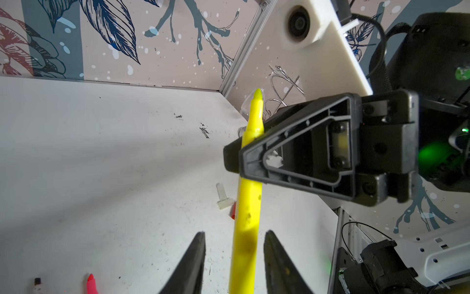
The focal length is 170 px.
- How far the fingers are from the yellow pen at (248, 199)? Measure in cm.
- 2.2 centimeters
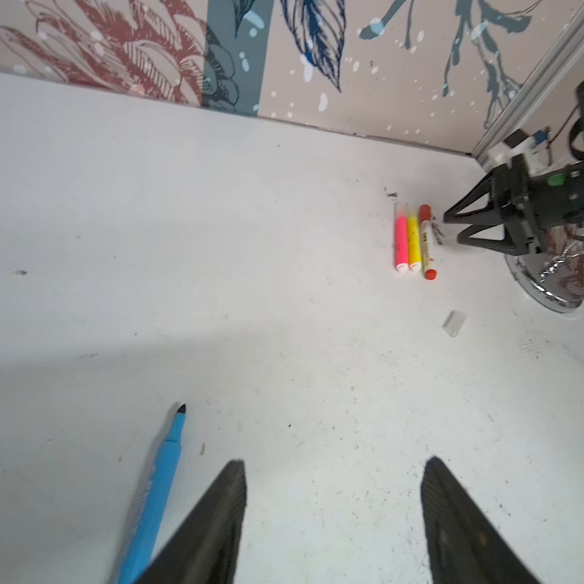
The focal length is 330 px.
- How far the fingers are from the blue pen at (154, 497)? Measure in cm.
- 17.2 centimeters
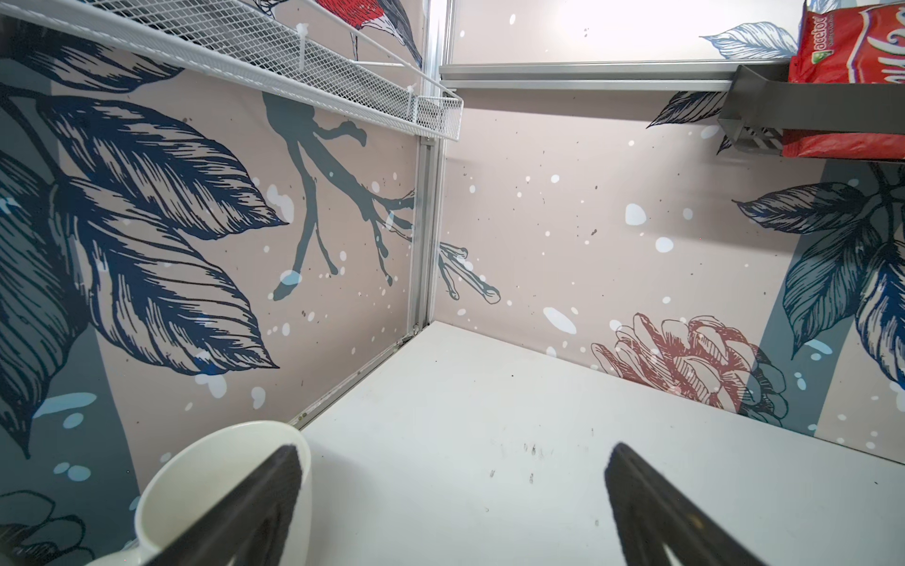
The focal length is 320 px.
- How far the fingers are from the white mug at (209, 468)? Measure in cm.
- 18.9 centimeters
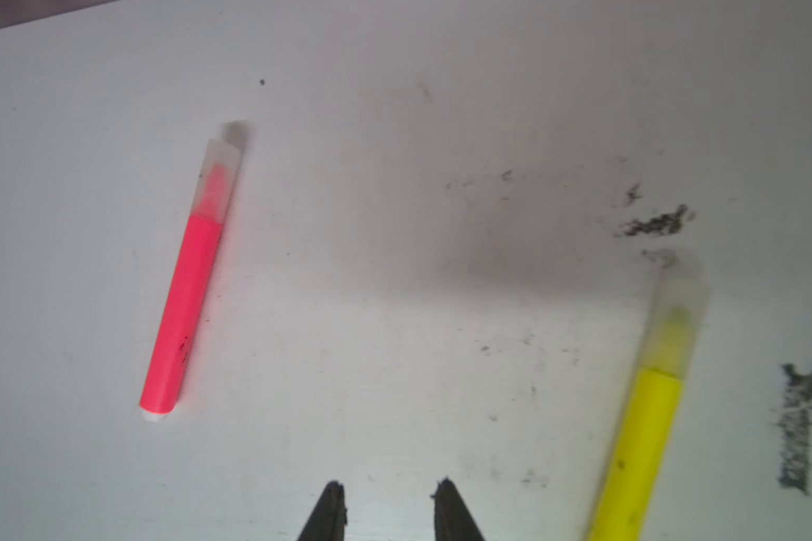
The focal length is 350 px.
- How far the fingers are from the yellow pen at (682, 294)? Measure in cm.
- 14.1 centimeters
